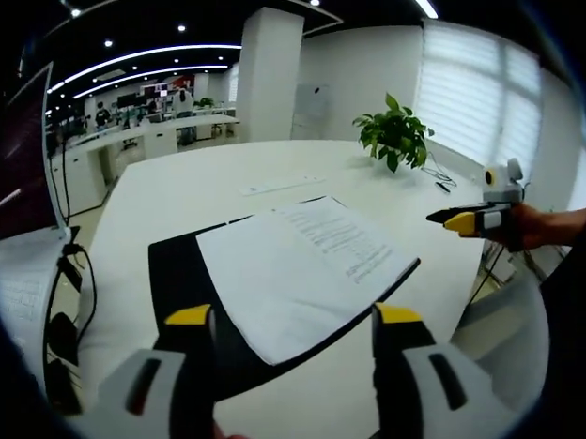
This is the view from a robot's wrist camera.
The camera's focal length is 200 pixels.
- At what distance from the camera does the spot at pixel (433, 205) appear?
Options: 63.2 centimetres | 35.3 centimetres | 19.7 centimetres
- 63.2 centimetres
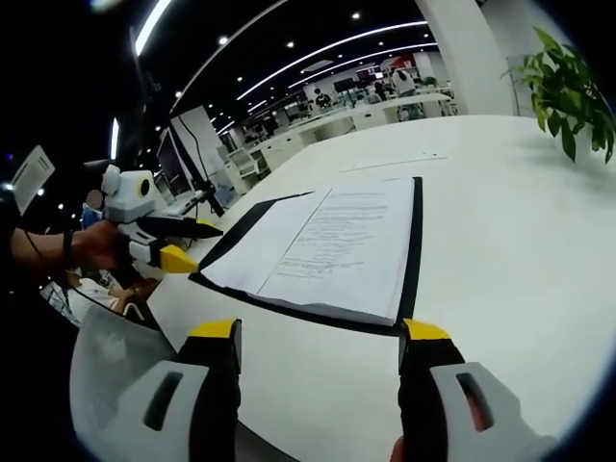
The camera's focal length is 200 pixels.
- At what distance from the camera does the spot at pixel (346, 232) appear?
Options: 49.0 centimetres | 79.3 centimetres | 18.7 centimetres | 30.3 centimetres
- 30.3 centimetres
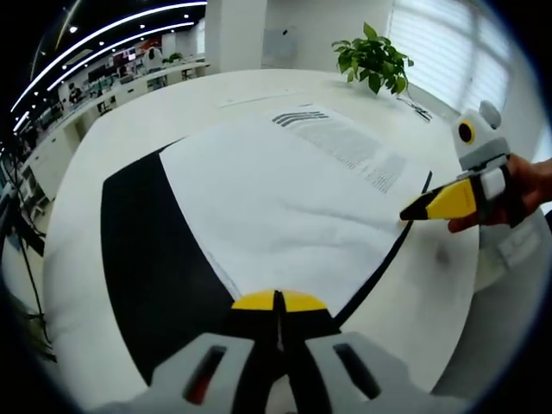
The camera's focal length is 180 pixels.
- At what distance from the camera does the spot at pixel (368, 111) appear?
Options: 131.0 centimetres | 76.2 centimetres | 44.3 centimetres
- 44.3 centimetres
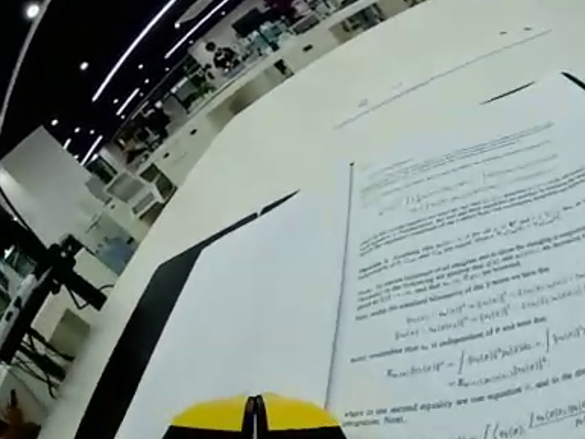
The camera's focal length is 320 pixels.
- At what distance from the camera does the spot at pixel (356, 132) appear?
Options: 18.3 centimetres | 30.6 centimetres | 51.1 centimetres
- 30.6 centimetres
